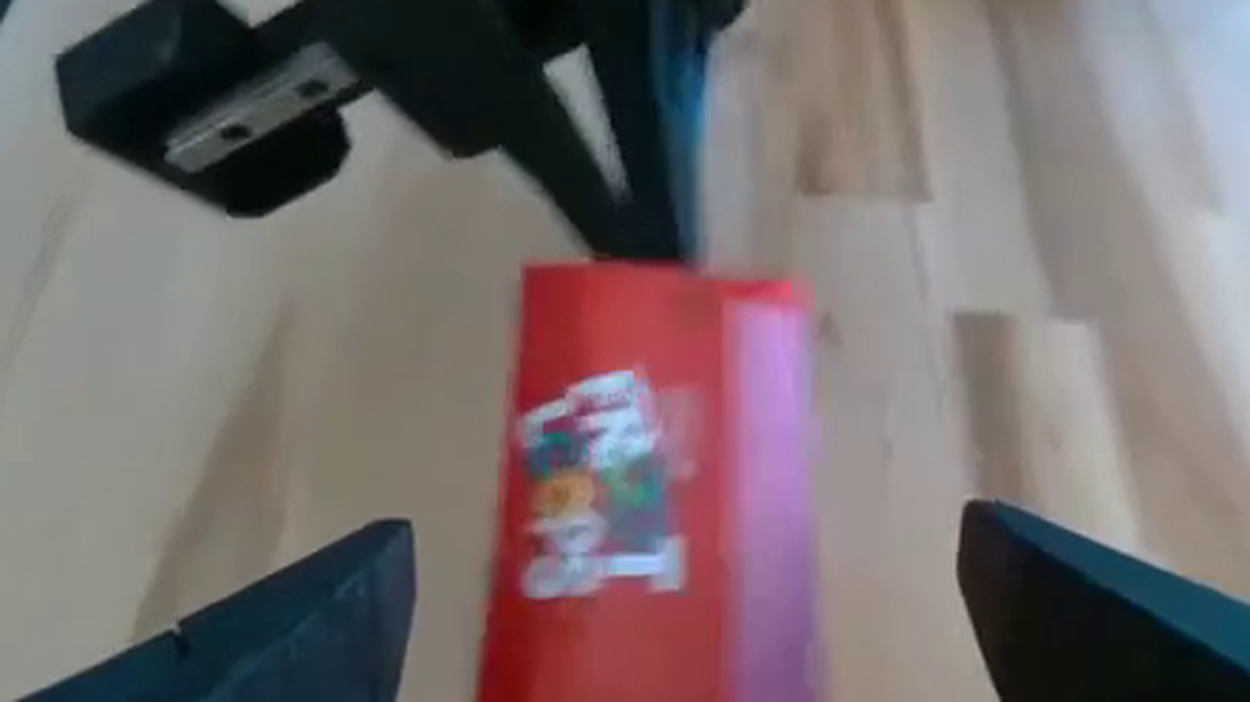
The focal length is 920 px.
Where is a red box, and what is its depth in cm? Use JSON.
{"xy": [649, 689], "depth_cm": 10.1}
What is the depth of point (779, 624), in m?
0.107
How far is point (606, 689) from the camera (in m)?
0.101
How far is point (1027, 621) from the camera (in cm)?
9.1
